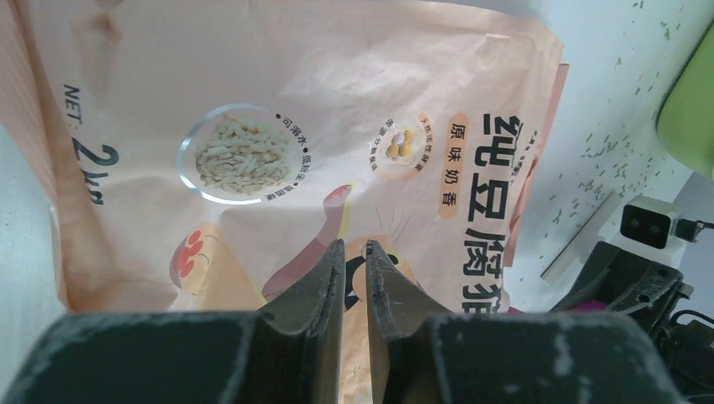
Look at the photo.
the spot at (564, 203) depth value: 41.2 centimeters.
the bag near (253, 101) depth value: 15.9 centimeters.
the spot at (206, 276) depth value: 17.7 centimeters.
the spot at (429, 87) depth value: 19.9 centimeters.
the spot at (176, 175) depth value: 16.0 centimeters.
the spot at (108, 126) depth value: 14.2 centimeters.
